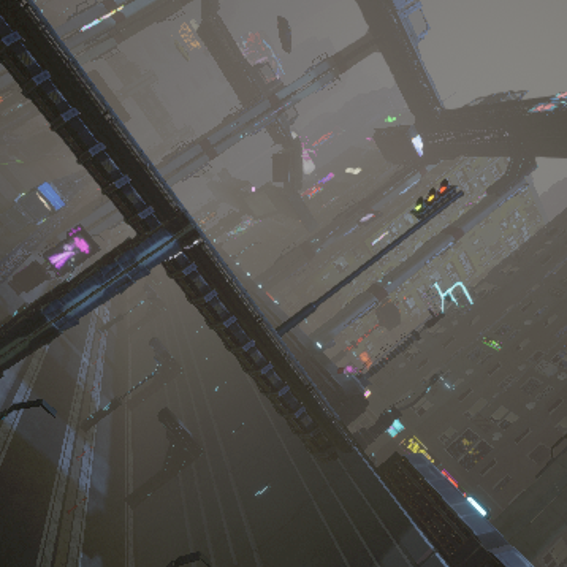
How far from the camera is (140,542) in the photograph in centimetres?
2799

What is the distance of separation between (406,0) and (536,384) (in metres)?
40.4

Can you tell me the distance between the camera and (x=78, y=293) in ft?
62.0

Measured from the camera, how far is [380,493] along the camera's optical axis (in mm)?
20810

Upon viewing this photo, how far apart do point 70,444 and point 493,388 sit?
28.1 metres

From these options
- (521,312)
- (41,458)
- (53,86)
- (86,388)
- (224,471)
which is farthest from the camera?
(521,312)

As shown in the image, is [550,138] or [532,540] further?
[550,138]

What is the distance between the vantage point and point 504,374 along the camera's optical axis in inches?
1466

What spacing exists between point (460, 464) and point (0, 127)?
66594 millimetres

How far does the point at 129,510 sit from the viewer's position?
30.0m

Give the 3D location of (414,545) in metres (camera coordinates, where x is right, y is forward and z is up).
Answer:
(4.71, 18.13, -9.24)

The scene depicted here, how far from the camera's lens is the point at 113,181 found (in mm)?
18548

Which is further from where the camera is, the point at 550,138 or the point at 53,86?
the point at 550,138

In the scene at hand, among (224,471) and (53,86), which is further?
(224,471)

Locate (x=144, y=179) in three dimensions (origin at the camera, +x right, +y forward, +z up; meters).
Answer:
(-4.81, 18.35, 3.73)

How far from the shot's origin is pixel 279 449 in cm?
2697

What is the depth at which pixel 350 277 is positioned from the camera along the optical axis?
70.5 feet

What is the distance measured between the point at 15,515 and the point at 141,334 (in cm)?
3615

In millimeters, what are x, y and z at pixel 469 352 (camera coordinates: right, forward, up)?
(14875, 39250, -5382)

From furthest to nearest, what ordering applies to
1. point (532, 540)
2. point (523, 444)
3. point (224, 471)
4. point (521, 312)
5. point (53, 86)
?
point (521, 312), point (523, 444), point (224, 471), point (532, 540), point (53, 86)

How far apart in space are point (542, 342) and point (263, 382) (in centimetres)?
2581

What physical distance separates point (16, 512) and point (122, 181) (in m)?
13.7

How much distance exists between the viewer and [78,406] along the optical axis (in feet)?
110
